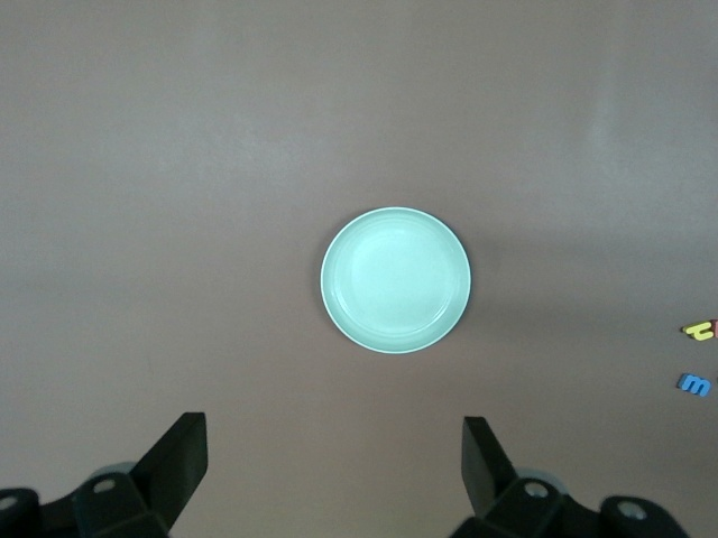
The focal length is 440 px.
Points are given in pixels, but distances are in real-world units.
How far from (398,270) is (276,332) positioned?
0.20m

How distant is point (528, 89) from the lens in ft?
1.83

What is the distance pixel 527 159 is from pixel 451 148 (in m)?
0.10

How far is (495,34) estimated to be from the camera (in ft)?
1.80

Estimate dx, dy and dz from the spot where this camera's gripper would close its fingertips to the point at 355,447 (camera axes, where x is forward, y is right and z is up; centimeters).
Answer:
(48.8, -0.1, -20.0)

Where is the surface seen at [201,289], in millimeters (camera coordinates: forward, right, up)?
(617, -229, -23)

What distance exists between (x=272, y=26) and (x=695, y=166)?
0.58 m

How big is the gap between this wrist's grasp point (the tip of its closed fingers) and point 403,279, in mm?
445

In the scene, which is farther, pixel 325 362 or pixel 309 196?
pixel 325 362

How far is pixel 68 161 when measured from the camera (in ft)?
1.94

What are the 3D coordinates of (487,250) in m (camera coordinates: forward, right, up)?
(0.595, 0.171, 0.032)

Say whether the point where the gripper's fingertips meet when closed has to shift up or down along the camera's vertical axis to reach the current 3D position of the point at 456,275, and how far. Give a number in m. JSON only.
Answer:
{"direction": "up", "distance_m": 0.060}

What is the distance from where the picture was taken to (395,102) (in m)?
0.57

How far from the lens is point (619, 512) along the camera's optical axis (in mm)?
95

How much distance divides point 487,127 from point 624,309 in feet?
1.04

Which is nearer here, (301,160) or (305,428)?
(301,160)

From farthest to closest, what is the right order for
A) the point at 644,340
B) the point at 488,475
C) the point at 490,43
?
the point at 644,340 > the point at 490,43 > the point at 488,475

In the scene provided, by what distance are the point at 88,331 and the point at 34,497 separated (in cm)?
62.5

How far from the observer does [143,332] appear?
24.82 inches

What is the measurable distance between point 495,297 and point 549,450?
0.25 meters

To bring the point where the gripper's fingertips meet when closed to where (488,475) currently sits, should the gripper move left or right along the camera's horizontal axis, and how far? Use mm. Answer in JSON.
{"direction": "right", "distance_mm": 44}

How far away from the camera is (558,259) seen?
59.4 centimetres

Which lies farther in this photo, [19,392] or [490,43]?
[19,392]

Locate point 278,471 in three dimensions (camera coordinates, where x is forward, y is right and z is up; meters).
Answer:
(0.662, -0.128, -0.303)

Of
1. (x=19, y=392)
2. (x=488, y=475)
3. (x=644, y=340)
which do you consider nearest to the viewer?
(x=488, y=475)

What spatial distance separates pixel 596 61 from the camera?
1.804ft

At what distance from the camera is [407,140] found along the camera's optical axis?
57.4 cm
